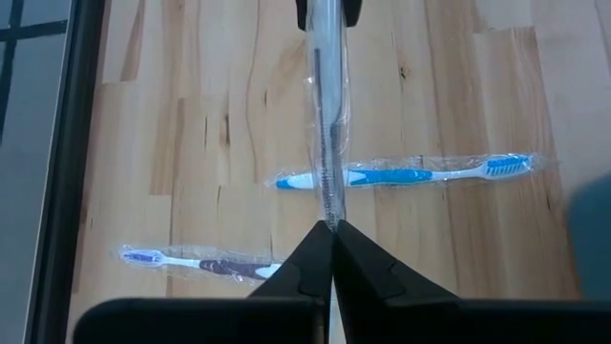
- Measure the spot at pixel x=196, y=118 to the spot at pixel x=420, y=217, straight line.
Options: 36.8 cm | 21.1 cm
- 21.1 cm
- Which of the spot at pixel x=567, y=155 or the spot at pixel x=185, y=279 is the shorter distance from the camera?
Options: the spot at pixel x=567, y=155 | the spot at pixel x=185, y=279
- the spot at pixel x=567, y=155
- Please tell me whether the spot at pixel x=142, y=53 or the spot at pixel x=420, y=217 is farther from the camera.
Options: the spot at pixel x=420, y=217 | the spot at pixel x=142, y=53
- the spot at pixel x=142, y=53
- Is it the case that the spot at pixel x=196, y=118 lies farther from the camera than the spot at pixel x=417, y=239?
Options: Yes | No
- Yes
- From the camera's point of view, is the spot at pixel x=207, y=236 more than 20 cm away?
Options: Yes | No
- Yes
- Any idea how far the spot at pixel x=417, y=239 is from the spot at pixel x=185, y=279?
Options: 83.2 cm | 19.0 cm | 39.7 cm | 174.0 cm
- 19.0 cm
